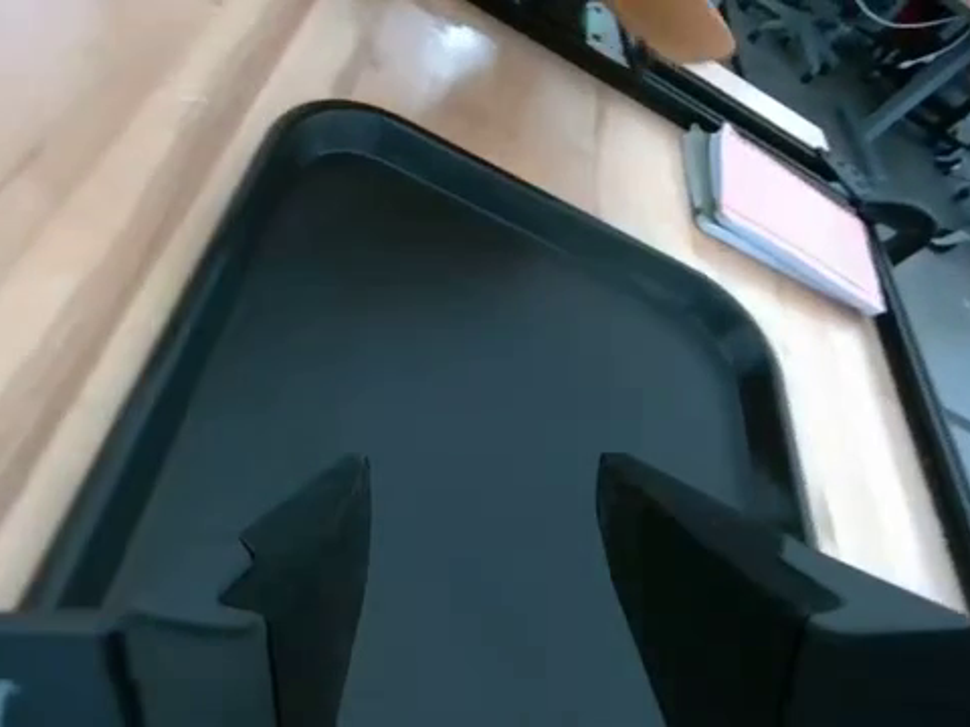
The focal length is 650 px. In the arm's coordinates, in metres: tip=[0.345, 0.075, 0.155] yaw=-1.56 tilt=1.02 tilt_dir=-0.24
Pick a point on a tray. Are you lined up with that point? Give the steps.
Tray: pixel (431, 330)
Going straight down, the gripper lands at: (280, 660)
Gap right in the picture ~ 0.058 m
Gap up in the picture ~ 0.166 m
Picture right, in the arm's axes = (cos(yaw), sin(yaw)) = (cos(-1.56), sin(-1.56)) = (0.011, -1.000)
Picture up, in the arm's axes = (-sin(yaw), cos(yaw)) = (1.000, 0.011)
Move = gap right * picture right + gap up * picture up = 0.058 * (0.011, -1.000) + 0.166 * (1.000, 0.011) = (0.167, -0.056) m
Goal = tip + move = (0.345, 0.075) + (0.167, -0.056) = (0.512, 0.019) m
Distance to move = sqrt(0.167**2 + (-0.056)**2) = 0.176 m
Lined up (within 0.02 m)? 0.176 >= 0.02, so no
